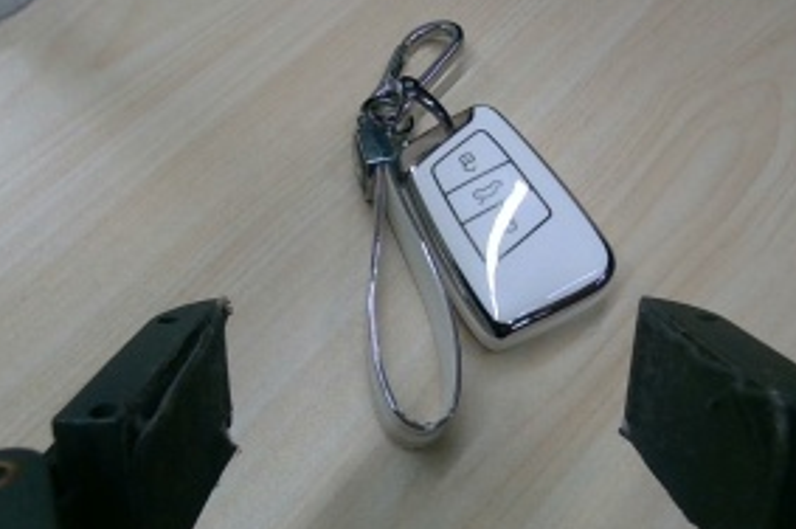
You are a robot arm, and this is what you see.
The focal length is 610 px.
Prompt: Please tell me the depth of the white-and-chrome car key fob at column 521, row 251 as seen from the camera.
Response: Depth: 0.151 m.

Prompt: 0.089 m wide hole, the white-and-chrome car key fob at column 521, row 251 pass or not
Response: yep

